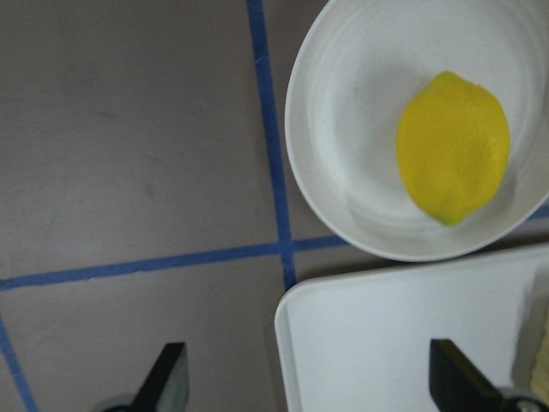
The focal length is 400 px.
From the hand's current position, the bowl near <369, 55> is to the right.
The approach depth from the fingertips to the bowl near <369, 55> is about 11.1 cm.
